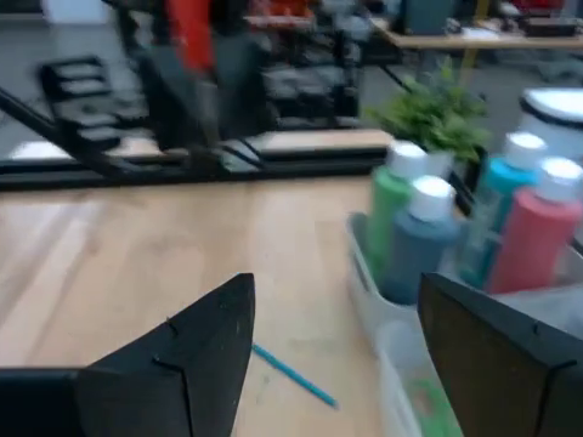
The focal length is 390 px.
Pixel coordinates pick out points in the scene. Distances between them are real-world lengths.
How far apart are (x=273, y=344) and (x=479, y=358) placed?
0.308 metres

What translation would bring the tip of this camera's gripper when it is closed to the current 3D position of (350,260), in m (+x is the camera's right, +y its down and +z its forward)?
(0.047, 0.023, 0.286)

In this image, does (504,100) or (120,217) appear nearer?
(120,217)

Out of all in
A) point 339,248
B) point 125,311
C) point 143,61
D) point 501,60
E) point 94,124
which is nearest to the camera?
point 143,61

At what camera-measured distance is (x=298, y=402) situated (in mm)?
318

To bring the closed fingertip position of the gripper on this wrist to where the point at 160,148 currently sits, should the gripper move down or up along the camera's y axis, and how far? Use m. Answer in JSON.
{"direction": "up", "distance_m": 0.060}

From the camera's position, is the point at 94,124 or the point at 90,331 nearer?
the point at 94,124

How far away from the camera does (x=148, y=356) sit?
6.2 centimetres

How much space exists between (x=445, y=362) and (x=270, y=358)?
281 millimetres

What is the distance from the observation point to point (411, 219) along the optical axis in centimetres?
28.2

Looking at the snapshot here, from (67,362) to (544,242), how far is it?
41.7cm

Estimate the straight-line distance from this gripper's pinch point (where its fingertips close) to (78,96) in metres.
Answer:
0.207

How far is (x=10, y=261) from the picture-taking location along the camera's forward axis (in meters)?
0.467

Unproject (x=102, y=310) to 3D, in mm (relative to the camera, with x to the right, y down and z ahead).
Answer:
(-193, 94, 402)

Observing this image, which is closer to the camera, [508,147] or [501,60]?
[508,147]

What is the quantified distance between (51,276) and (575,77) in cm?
463.1

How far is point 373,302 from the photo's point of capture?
32.3 centimetres

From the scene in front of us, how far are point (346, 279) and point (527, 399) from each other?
0.375 meters

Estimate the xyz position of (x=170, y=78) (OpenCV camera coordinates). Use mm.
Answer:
(-63, -73, 205)

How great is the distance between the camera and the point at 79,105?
23.2 centimetres

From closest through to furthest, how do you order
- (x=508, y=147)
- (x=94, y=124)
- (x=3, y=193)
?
(x=94, y=124) < (x=508, y=147) < (x=3, y=193)

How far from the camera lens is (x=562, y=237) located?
0.979 feet

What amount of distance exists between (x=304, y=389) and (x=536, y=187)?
24.9 centimetres

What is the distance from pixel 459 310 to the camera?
0.270 ft

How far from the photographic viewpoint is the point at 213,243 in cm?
49.1

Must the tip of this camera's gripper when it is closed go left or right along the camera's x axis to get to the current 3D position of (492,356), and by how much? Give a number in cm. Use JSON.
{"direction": "right", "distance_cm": 2.5}

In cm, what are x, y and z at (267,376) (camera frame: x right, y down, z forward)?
(-2.0, 13.6, 33.7)
